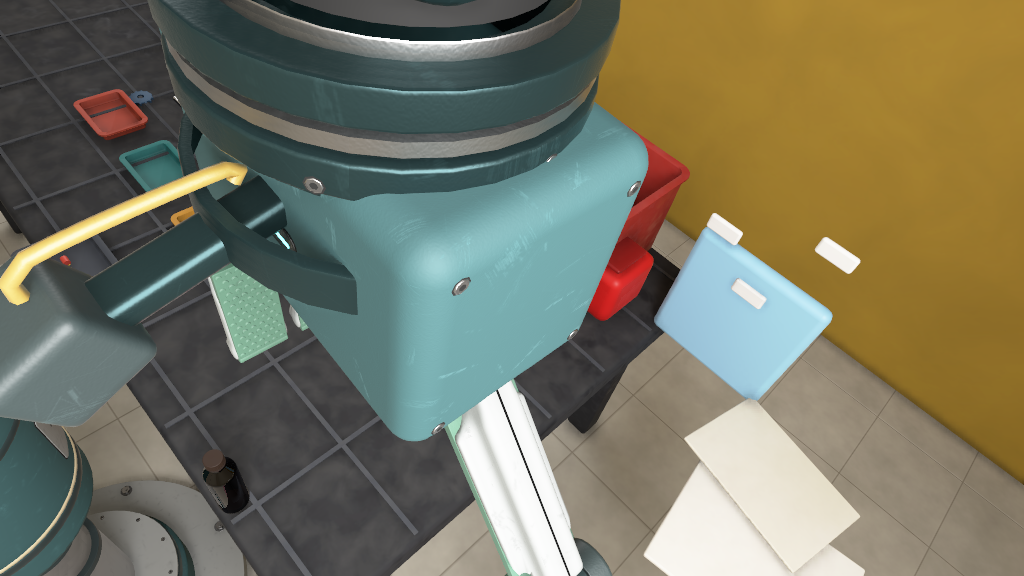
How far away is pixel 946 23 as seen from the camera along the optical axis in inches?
62.46

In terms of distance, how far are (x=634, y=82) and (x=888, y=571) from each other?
1.78m

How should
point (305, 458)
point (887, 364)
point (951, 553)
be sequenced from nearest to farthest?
point (305, 458), point (951, 553), point (887, 364)

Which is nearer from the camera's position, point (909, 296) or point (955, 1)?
point (955, 1)

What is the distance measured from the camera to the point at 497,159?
112mm

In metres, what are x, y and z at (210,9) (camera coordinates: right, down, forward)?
(-0.048, -0.044, 0.099)

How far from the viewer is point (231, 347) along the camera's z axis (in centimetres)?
30.7

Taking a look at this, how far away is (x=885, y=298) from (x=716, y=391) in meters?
0.63

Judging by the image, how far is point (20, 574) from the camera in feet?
2.94

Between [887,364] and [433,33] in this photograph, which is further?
[887,364]

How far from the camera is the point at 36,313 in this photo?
4.44 inches

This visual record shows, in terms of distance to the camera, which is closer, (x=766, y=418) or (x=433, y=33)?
(x=433, y=33)

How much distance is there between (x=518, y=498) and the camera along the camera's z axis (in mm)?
183

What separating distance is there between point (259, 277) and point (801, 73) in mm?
2103

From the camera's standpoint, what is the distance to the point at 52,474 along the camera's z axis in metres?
0.89

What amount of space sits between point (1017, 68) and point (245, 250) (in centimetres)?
197.6

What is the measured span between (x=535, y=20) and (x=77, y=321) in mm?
99

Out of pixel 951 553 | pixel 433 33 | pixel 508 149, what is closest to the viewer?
pixel 508 149

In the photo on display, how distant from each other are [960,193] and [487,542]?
1.62 m

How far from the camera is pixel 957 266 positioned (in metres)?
1.85

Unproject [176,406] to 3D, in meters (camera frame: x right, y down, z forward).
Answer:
(-0.545, 0.192, 1.017)

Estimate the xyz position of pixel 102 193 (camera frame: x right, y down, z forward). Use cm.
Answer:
(-83.2, -19.2, 127.3)

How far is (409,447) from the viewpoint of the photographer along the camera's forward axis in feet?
3.39
